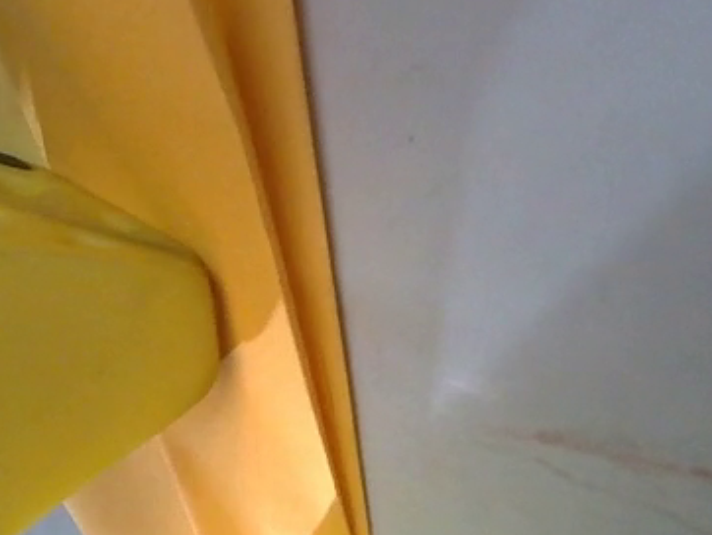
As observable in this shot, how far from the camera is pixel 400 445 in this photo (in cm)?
7.3

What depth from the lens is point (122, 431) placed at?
0.07 metres

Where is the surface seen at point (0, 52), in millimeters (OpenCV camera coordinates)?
(-48, -29, 103)

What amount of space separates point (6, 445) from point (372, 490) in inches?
1.40

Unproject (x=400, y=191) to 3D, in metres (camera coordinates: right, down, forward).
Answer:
(0.004, -0.006, 0.067)

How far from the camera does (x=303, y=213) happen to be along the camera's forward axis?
0.07 m

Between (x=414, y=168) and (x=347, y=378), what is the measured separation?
0.02m

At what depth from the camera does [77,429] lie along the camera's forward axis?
0.232ft

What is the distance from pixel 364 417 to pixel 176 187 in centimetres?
3.2

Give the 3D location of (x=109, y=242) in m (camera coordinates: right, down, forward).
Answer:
(-0.025, -0.002, 0.075)

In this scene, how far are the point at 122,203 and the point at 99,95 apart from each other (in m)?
0.01

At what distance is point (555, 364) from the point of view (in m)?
0.06

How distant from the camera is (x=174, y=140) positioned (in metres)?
0.08

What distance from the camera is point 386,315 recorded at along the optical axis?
7.1 centimetres

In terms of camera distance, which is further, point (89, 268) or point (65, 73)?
point (65, 73)

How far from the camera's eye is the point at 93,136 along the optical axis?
0.304 feet

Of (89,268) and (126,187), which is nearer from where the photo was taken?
(89,268)

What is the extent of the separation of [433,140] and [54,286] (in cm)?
3.5

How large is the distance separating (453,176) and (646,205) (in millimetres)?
15

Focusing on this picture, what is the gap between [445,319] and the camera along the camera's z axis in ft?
0.22
